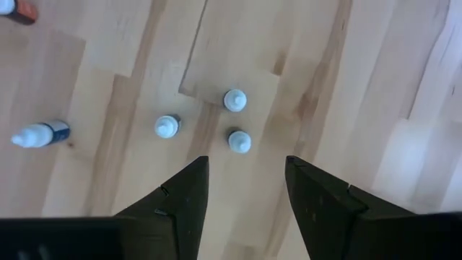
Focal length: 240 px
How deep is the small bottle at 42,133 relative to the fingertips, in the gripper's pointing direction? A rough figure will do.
Still 7 centimetres.

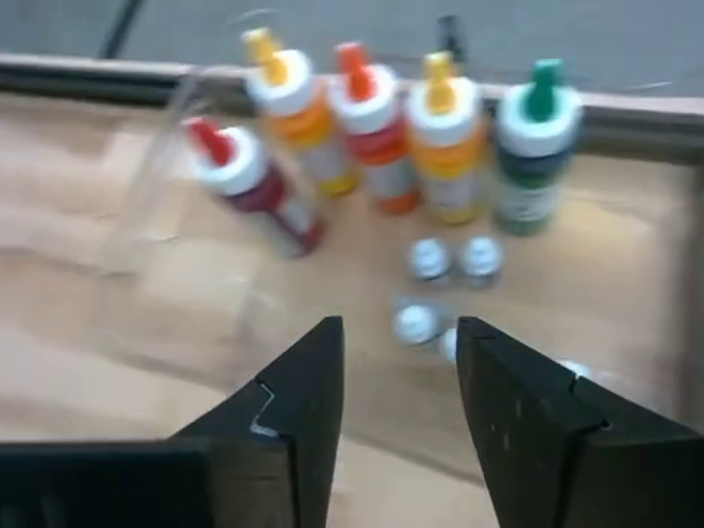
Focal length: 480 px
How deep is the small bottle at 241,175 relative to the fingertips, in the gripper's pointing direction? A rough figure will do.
Still 12 centimetres.

